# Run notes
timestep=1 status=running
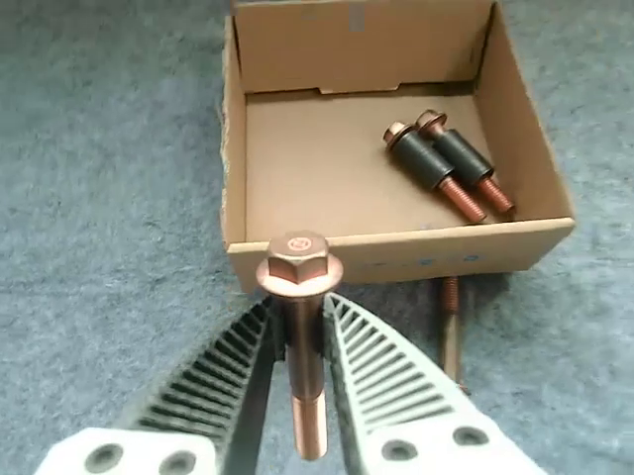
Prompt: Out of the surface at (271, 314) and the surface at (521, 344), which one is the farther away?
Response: surface at (521, 344)

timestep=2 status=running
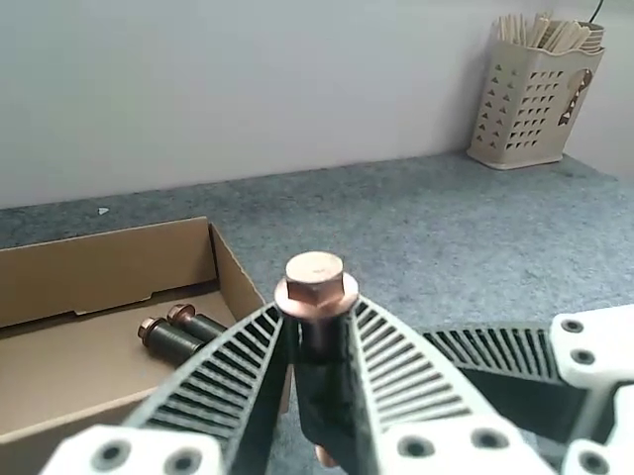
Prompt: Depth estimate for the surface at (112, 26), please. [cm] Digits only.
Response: 38.3

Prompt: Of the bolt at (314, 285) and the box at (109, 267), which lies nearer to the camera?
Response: bolt

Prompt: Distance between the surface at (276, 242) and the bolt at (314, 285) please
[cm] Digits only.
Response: 31.4

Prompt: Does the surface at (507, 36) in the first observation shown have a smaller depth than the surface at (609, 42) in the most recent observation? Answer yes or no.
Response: Yes.

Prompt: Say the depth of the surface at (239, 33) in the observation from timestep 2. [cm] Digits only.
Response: 43.5

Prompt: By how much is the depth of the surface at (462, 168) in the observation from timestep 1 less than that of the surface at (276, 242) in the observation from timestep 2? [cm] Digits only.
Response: 16.6

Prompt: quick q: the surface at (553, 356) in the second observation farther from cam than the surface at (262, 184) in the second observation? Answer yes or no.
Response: No.

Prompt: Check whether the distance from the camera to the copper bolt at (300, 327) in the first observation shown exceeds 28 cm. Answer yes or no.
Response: No.

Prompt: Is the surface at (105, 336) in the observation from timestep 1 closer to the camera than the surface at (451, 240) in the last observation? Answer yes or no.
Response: Yes.

